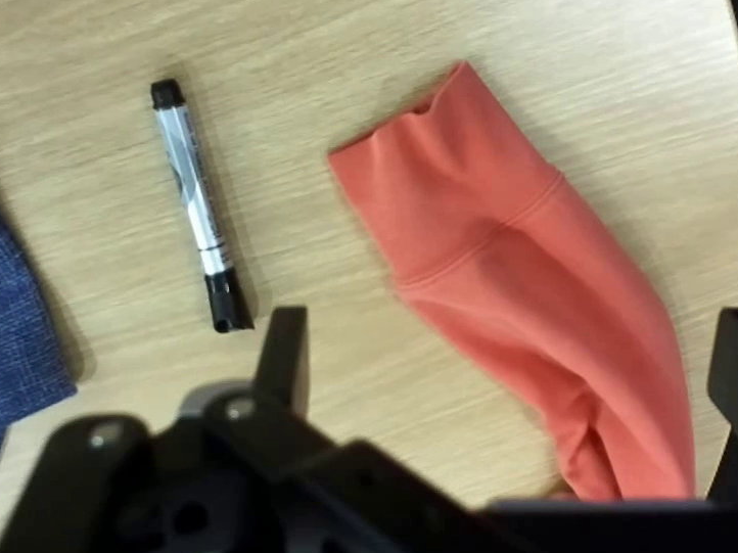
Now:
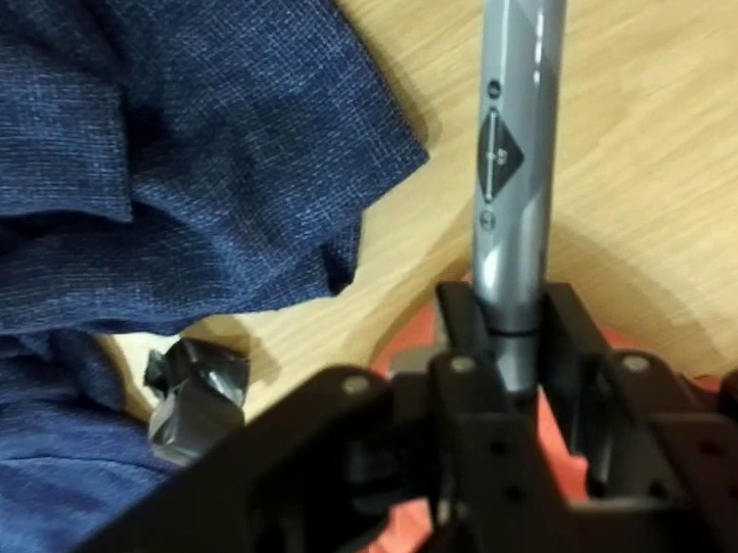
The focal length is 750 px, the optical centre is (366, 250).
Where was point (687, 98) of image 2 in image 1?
hidden
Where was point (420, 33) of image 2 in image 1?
[92, 286]
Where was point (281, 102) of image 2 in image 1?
out of view
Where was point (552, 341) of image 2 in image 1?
on the gripper
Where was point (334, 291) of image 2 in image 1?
out of view
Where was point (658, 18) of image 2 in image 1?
hidden
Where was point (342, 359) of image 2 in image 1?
out of view
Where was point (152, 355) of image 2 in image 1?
out of view
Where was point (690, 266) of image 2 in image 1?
hidden
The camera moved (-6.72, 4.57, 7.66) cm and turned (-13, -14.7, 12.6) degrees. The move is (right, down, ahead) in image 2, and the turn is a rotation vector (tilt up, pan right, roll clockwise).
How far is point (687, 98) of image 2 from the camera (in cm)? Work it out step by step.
Match in image 1: hidden, so can't triangulate
Depth ≈ 34.7 cm
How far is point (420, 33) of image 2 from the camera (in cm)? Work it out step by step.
Match in image 1: (92, 286)
Lens distortion: small
Corrected for the turn = (92, 286) rotated by (13, 14.7, -12.6) degrees = (289, 154)
Disparity in x = 289 - 420 = -131 px
Pixels from centre = 289 - 366 = -77 px
Depth = (focal length × move right - pixels from centre × move ahead) / disparity = (750 × (-6.72) - (-77) × 7.66) / (-131) = (-5040 - (-589.82)) / (-131) = -4450.18 / (-131) = 34.0 cm
